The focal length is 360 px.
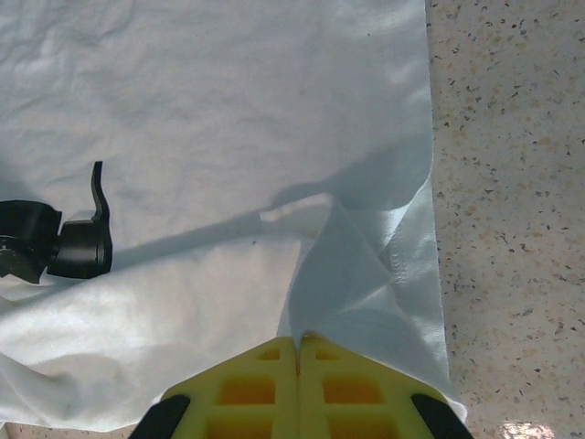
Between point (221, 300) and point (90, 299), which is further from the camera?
point (90, 299)

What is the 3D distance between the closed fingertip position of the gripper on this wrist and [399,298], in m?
0.09

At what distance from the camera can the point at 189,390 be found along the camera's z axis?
66mm

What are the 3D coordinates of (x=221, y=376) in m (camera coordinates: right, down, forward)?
(-0.014, 0.030, 0.070)

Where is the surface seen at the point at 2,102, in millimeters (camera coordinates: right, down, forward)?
(-224, -92, 272)

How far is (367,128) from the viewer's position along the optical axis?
0.17m

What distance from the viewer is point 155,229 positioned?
0.22 metres

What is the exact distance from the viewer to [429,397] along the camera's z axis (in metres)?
0.06

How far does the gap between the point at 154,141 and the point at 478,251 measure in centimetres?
18.9

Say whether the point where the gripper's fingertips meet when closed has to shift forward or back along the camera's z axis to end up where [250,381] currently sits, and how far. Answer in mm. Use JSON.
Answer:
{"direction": "back", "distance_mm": 22}

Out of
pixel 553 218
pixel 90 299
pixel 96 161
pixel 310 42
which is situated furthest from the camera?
pixel 96 161

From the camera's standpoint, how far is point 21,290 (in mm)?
234

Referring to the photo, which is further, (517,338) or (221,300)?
(221,300)

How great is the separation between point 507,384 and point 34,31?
0.37m

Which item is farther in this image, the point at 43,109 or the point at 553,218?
the point at 43,109

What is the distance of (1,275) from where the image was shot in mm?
229

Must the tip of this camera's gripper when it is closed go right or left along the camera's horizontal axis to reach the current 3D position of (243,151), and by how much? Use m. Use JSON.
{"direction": "left", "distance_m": 0.029}

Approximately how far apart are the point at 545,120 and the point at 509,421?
0.13 meters

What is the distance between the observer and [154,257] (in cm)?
21.7

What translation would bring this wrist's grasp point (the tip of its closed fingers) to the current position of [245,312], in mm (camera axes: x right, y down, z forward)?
(-26, 11, 90)

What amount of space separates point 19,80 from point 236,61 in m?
0.19

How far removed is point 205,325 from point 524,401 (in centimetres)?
15.3

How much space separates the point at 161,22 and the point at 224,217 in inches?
5.15

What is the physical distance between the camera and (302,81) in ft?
0.61

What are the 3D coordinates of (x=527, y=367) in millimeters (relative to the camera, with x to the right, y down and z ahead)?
(98, 60, 148)

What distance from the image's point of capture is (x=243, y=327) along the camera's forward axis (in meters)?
0.18

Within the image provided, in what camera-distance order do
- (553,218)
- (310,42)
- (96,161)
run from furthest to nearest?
1. (96,161)
2. (310,42)
3. (553,218)
